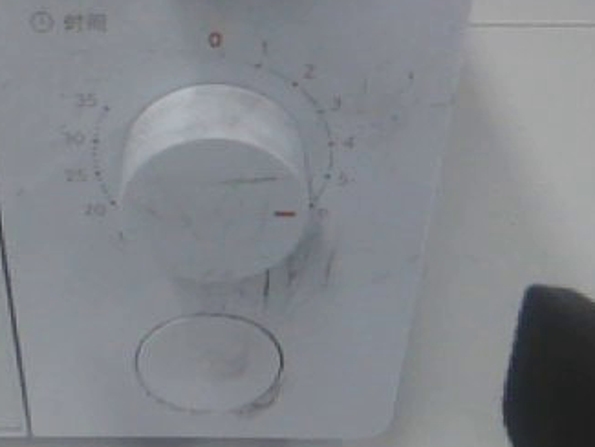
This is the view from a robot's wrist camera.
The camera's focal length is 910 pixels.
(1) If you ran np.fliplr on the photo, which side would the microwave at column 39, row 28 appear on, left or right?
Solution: Right.
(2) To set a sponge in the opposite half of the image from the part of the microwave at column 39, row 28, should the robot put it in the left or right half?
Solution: Right.
